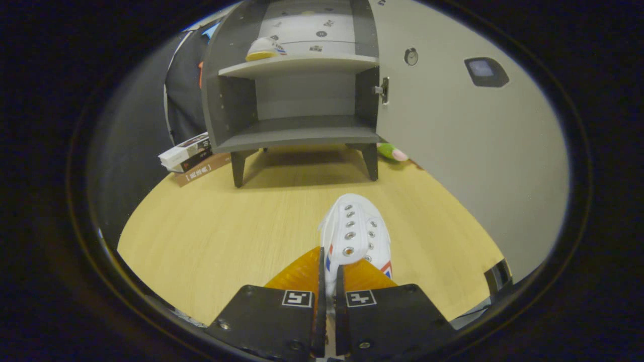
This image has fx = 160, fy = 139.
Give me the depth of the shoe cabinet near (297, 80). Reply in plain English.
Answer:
The camera is 432 millimetres from the shoe cabinet near (297, 80).
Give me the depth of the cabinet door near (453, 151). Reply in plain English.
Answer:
The camera is 127 millimetres from the cabinet door near (453, 151).
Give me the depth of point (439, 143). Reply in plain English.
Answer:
The camera is 145 millimetres from point (439, 143).
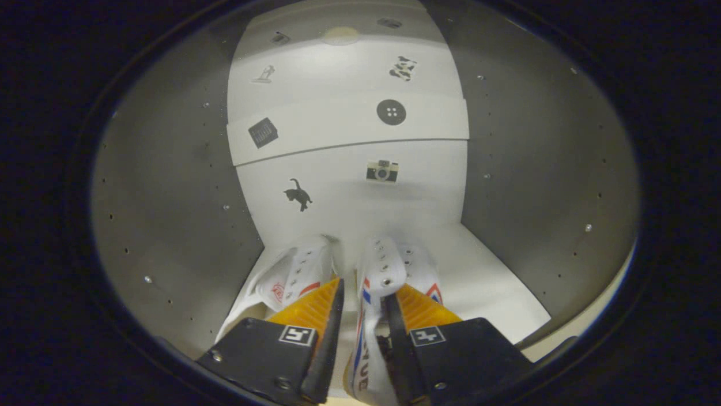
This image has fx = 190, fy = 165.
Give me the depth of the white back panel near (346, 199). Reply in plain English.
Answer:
The camera is 262 millimetres from the white back panel near (346, 199).
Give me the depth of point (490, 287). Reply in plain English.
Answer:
The camera is 159 millimetres from point (490, 287).
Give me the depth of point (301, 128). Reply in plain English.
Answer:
The camera is 218 millimetres from point (301, 128).
